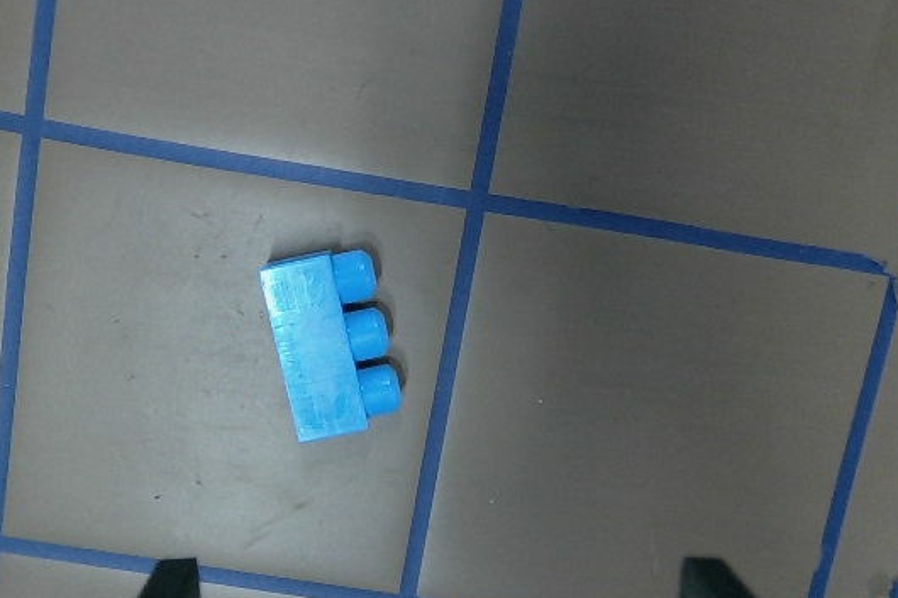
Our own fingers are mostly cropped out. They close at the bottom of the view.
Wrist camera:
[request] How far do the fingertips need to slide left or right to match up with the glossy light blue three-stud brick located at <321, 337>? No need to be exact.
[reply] 2 in left.
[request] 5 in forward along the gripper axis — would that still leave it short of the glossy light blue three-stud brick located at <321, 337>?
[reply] Yes.
